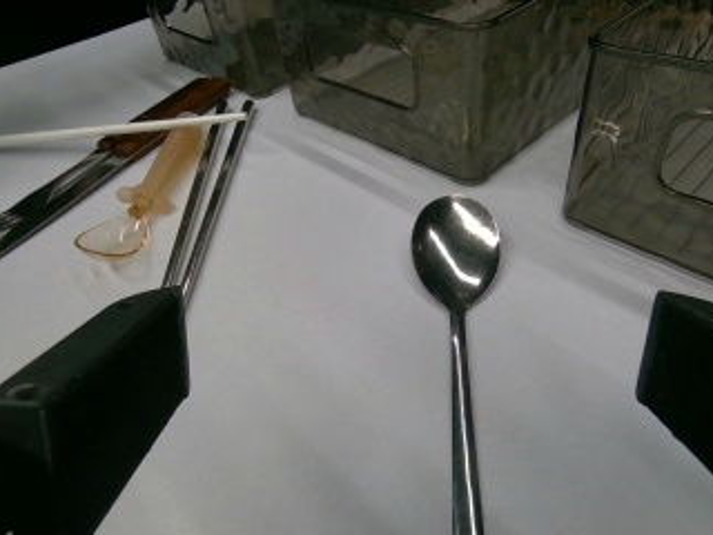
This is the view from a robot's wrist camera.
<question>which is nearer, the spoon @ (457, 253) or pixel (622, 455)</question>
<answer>pixel (622, 455)</answer>
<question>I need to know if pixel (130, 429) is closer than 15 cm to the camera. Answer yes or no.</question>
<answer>Yes</answer>
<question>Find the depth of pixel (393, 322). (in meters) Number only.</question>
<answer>0.186</answer>
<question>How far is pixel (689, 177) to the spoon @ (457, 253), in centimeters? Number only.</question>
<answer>11.8</answer>
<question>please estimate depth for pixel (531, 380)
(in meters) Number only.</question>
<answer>0.160</answer>
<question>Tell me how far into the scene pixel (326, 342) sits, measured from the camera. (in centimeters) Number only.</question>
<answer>18.4</answer>
